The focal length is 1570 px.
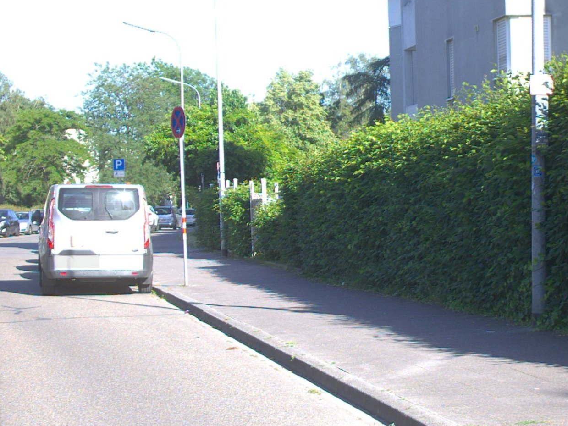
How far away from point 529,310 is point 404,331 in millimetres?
1537

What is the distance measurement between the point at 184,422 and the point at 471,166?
895 centimetres

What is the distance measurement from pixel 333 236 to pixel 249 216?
38.0 ft

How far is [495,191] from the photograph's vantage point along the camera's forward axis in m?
18.0

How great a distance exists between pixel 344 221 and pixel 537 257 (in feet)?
32.7

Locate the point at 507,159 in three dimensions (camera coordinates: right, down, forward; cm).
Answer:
(248, -59, 1739)

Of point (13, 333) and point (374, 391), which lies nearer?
point (374, 391)

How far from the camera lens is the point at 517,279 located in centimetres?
1740

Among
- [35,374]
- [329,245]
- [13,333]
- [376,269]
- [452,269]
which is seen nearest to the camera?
[35,374]

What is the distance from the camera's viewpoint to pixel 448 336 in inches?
619

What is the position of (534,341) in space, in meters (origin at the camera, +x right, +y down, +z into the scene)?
(2.38, 1.21, 14.85)

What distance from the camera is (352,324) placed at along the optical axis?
17863 millimetres

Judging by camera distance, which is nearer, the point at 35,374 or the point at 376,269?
the point at 35,374

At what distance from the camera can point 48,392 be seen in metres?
12.9

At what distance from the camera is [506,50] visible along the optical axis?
1337 inches

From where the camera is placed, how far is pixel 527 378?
12.1 metres

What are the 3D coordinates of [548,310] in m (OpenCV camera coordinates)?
(2.72, 1.00, 16.08)

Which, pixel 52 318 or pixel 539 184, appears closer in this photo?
pixel 539 184

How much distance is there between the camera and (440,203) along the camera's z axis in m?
20.7

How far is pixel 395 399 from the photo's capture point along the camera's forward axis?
446 inches

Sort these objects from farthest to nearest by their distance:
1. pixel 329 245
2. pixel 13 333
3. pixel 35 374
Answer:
pixel 329 245, pixel 13 333, pixel 35 374

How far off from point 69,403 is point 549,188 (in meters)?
5.97

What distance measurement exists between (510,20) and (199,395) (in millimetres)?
22495
